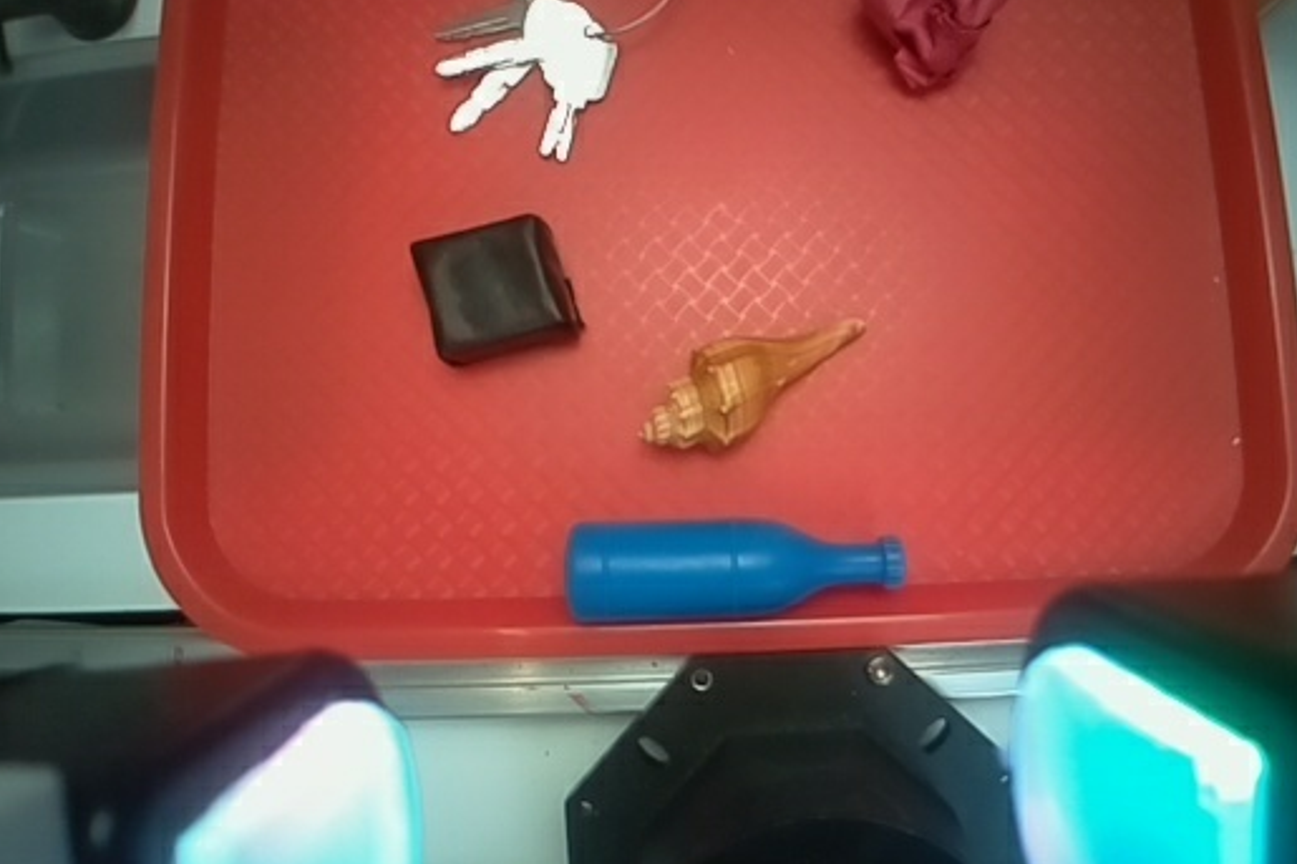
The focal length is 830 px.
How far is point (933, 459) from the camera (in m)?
0.298
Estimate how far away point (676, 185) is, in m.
0.303
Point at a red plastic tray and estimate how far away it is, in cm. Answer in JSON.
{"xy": [1064, 401], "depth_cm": 30.2}
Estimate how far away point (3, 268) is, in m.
0.293
